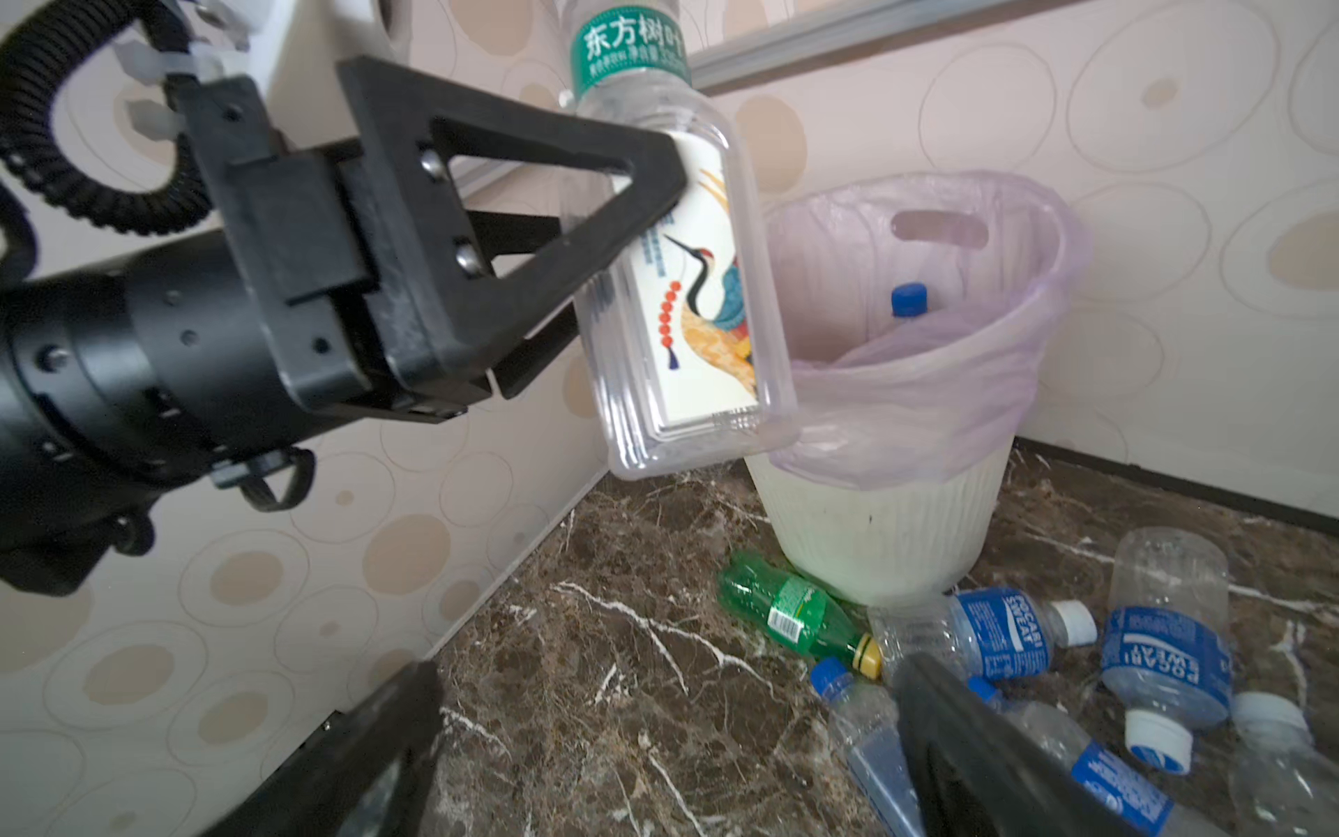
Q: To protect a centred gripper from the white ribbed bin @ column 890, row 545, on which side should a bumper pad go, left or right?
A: Right
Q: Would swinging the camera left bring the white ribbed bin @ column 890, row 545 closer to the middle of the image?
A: No
